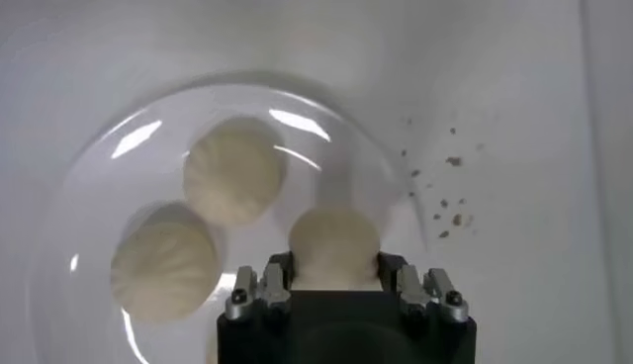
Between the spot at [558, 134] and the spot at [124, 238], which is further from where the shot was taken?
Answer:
The spot at [558, 134], it's more distant.
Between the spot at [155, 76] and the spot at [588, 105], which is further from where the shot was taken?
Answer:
The spot at [588, 105], it's more distant.
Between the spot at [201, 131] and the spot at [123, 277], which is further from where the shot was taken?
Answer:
The spot at [201, 131], it's more distant.
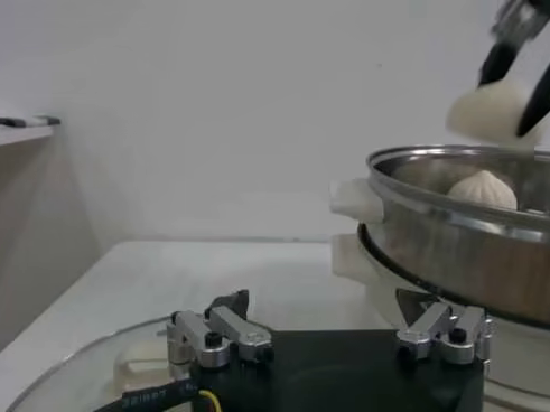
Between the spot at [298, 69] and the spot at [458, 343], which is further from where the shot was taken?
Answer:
The spot at [298, 69], it's more distant.
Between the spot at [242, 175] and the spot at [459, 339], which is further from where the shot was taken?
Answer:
The spot at [242, 175], it's more distant.
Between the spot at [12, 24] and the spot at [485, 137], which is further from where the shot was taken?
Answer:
The spot at [12, 24], it's more distant.
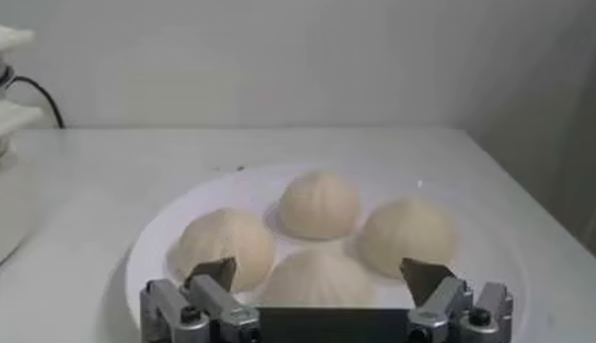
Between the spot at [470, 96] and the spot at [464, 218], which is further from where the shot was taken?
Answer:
The spot at [470, 96], it's more distant.
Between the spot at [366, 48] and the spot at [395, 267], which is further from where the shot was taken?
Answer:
The spot at [366, 48], it's more distant.
